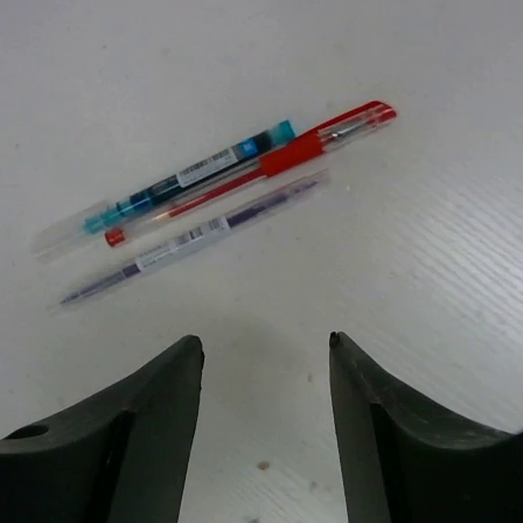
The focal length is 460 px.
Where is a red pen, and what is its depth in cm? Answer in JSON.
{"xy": [370, 116], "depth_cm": 21.0}
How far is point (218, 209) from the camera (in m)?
0.223
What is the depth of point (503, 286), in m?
0.205
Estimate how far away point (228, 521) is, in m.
0.215
